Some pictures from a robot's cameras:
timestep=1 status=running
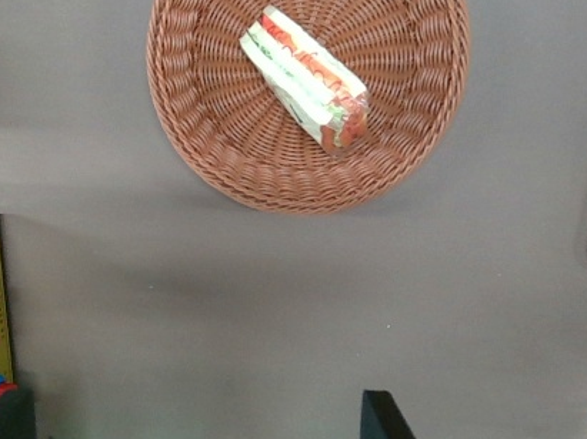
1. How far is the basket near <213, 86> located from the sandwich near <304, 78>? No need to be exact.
approx. 13 centimetres
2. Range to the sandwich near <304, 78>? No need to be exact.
approx. 47 centimetres
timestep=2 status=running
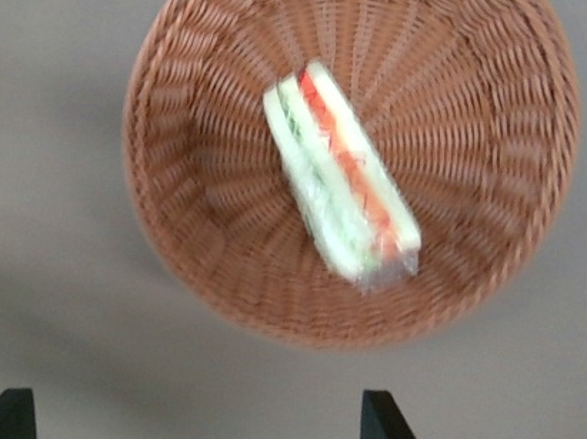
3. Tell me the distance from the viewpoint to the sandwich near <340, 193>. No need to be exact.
approx. 33 centimetres
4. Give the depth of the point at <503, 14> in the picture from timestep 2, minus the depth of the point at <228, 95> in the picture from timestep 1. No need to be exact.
-20 centimetres
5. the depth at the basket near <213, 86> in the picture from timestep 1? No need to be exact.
approx. 56 centimetres
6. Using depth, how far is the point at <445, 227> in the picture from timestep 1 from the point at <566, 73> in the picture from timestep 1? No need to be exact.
approx. 19 centimetres
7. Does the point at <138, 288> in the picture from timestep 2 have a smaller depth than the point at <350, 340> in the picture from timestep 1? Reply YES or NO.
YES
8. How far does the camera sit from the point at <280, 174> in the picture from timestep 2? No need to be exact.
approx. 41 centimetres
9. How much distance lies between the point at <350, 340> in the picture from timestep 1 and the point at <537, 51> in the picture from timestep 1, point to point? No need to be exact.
approx. 36 centimetres
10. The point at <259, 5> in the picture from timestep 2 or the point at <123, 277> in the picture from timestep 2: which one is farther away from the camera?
the point at <123, 277> in the picture from timestep 2
